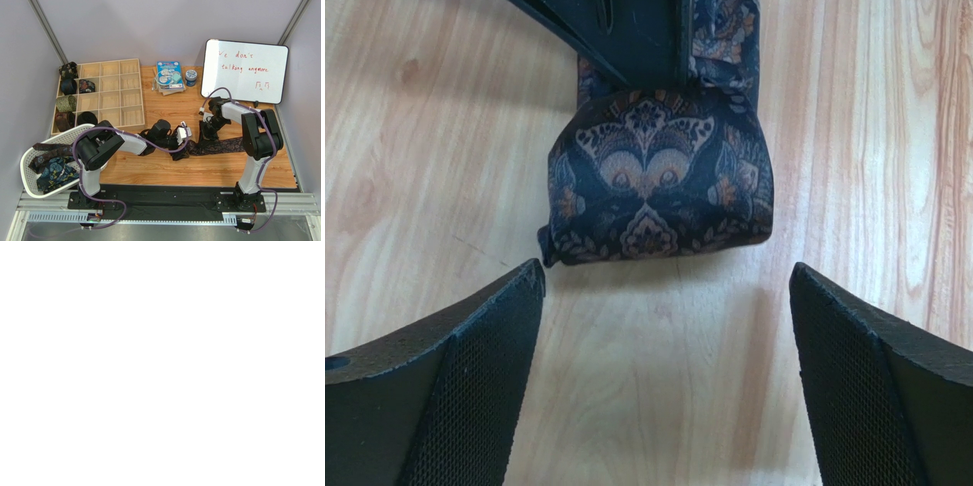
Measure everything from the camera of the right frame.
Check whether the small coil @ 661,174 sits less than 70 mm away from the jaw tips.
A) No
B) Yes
B)
